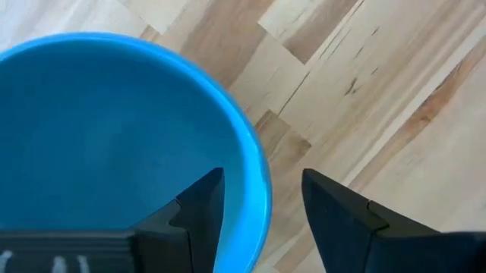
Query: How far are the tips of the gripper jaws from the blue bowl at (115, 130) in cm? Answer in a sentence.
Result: The blue bowl at (115, 130) is located 11.4cm from the end effector's fingertips.
